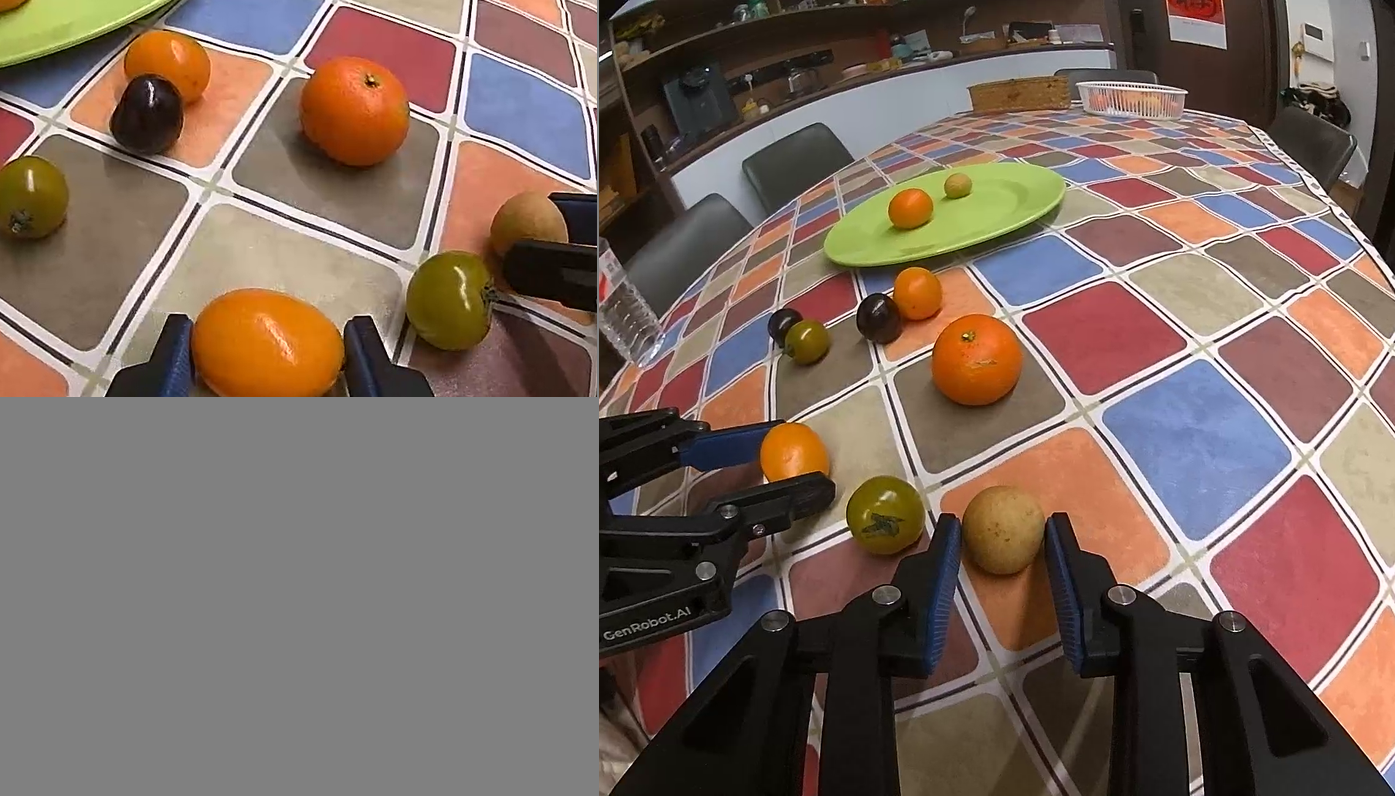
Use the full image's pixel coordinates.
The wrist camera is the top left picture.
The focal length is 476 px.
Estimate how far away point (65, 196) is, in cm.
14.4
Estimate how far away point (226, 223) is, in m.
0.156
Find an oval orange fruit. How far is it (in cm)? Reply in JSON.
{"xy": [267, 359], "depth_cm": 10.1}
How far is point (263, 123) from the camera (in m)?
0.184
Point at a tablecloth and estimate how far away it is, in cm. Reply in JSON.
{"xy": [522, 101], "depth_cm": 20.8}
